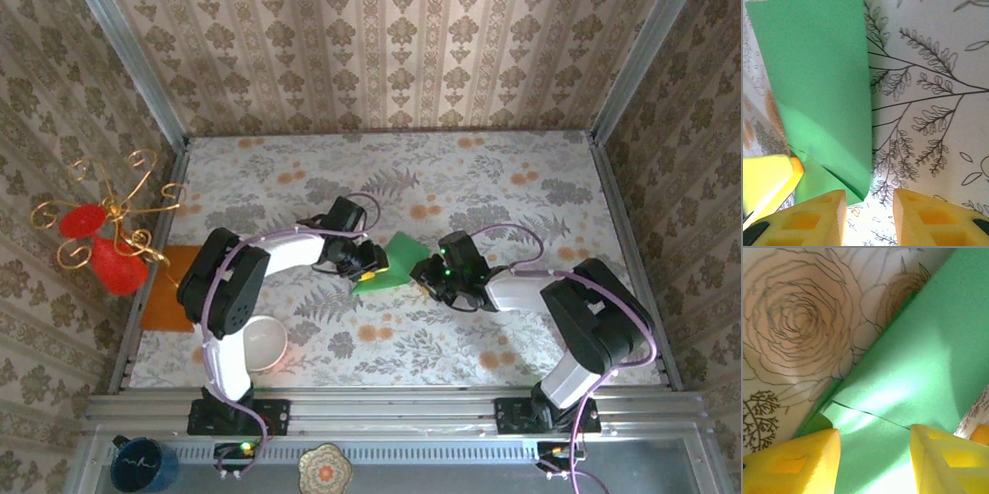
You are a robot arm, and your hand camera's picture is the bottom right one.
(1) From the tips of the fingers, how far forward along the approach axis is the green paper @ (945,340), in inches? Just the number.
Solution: 1.2
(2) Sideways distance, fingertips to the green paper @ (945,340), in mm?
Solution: right by 34
